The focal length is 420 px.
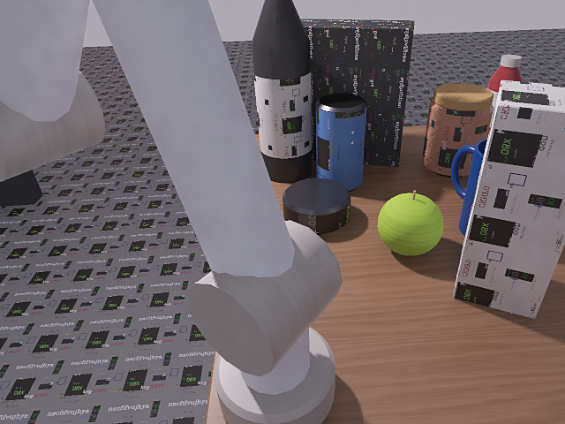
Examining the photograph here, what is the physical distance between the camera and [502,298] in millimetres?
382

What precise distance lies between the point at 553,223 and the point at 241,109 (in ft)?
0.871

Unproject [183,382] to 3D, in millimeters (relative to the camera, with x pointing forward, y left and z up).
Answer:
(1164, 269, -462)

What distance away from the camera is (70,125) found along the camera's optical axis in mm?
313

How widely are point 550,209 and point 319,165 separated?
0.310 m

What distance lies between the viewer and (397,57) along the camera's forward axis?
55.2cm

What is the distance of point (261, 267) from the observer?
0.799ft

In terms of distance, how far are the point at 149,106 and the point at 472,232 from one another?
11.18 inches

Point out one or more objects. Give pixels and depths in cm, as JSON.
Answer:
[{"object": "jar", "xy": [455, 125], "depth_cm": 55.6}, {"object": "can", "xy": [341, 139], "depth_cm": 53.5}, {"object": "box", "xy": [530, 192], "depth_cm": 32.1}]

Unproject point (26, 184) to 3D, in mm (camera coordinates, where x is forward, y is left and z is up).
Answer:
(1935, 1132, 123)

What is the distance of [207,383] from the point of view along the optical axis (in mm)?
1154

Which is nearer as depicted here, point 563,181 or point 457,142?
point 563,181

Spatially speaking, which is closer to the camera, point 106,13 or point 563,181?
point 106,13

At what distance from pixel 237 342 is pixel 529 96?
10.88 inches

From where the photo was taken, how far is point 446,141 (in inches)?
22.58

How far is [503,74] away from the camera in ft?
2.183

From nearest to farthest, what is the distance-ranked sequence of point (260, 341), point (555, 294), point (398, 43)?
point (260, 341), point (555, 294), point (398, 43)

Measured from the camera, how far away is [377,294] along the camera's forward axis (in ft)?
1.371
